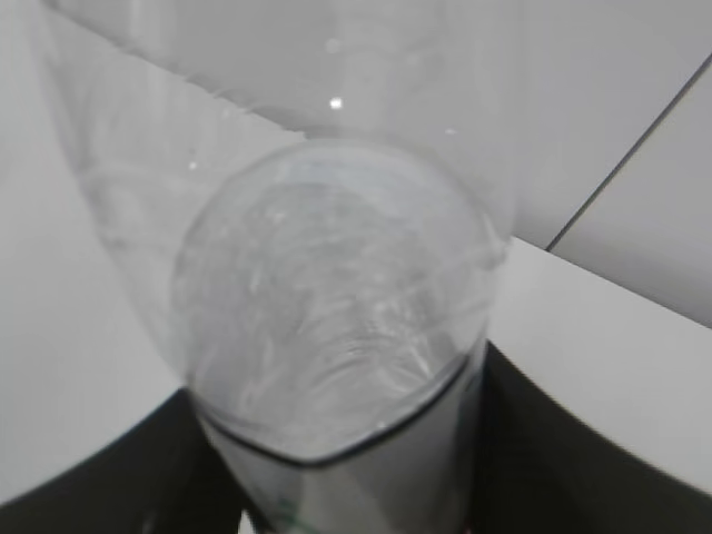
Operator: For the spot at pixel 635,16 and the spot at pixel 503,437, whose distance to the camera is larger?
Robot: The spot at pixel 635,16.
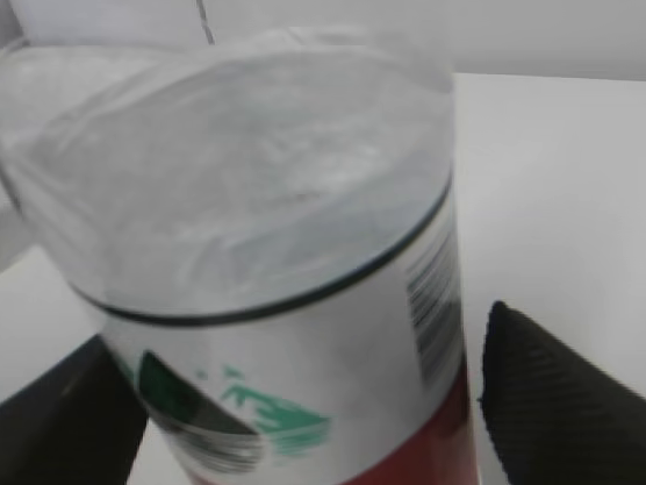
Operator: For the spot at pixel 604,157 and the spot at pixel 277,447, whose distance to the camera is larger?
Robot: The spot at pixel 604,157.
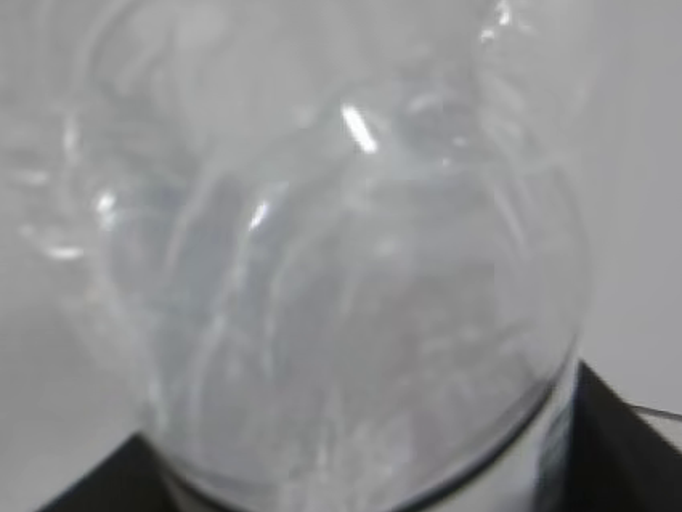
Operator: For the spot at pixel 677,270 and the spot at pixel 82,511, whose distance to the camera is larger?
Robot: The spot at pixel 677,270.
